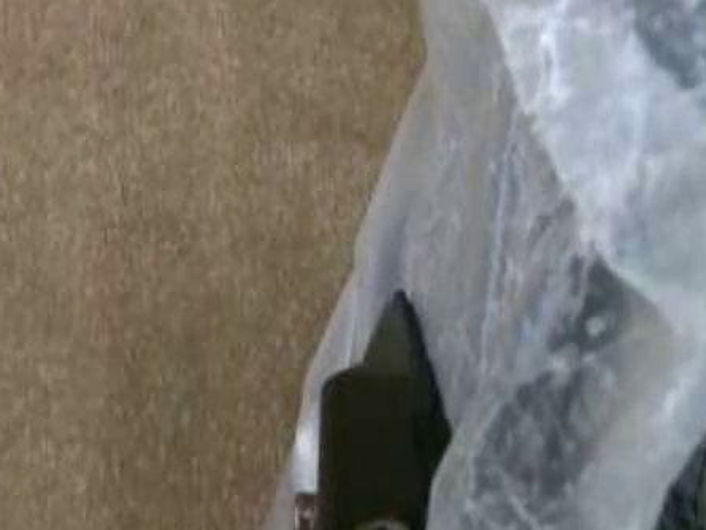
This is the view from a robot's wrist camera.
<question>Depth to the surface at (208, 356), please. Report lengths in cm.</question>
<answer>37.8 centimeters</answer>
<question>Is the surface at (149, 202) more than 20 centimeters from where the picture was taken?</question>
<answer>Yes</answer>
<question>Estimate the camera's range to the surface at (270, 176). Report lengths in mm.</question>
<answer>414 millimeters</answer>
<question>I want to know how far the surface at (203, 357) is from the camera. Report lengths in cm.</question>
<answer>37.8 centimeters</answer>
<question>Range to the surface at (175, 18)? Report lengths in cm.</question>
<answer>43.0 centimeters</answer>
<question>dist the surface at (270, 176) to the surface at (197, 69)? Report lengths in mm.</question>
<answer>60 millimeters</answer>
